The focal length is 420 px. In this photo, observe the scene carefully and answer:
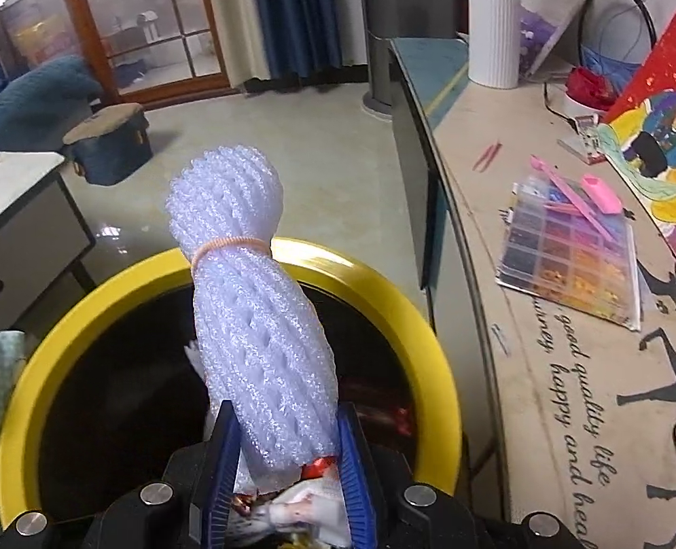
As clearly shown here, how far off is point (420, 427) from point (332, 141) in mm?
1397

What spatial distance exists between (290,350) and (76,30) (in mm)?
2601

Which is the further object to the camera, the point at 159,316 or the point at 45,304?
the point at 45,304

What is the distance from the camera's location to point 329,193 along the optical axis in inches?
48.37

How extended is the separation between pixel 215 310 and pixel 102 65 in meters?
2.531

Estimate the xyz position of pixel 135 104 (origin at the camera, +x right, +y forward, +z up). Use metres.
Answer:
(-0.778, 1.421, 0.699)

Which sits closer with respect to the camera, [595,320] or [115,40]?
[595,320]

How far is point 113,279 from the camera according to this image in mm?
272

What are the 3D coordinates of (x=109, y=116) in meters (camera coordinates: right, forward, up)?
(-0.869, 1.377, 0.646)

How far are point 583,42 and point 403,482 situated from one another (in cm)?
90.0

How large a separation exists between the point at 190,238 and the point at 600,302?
0.330 m

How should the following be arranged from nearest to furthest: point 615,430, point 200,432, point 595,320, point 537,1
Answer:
point 615,430 < point 595,320 < point 200,432 < point 537,1

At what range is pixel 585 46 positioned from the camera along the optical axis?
24.86 inches

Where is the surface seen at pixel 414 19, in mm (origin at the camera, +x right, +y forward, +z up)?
(309, 1325, 948)

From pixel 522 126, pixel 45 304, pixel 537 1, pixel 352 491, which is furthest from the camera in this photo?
pixel 45 304

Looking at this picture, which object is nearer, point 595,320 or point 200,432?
point 595,320

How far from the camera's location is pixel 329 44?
1689mm

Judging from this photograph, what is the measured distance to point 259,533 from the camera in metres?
0.316

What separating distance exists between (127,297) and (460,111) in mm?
561

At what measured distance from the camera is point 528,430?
0.837ft

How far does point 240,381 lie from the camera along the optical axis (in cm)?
11.0

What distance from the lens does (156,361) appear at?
0.300 m

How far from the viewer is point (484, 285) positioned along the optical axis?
1.155 feet
